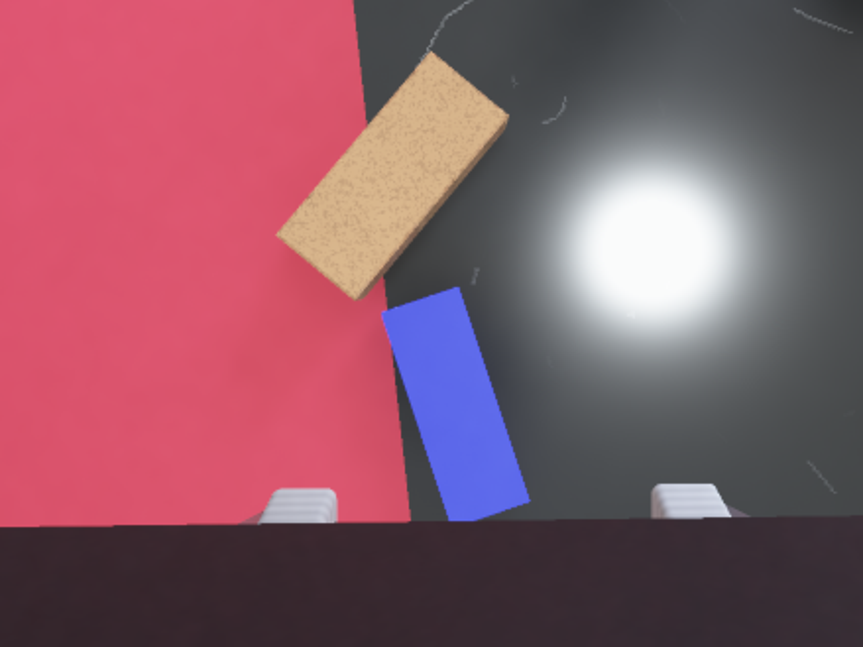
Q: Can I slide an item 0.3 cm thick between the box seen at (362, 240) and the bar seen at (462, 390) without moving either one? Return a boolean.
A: true
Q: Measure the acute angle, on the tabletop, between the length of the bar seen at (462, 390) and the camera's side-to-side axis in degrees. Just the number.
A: 71
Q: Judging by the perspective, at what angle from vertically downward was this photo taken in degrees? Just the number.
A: 3
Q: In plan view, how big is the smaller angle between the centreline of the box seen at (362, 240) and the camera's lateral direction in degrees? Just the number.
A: 50
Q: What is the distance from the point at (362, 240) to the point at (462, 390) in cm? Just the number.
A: 5.3
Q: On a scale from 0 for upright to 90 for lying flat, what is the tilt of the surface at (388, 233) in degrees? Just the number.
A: 90
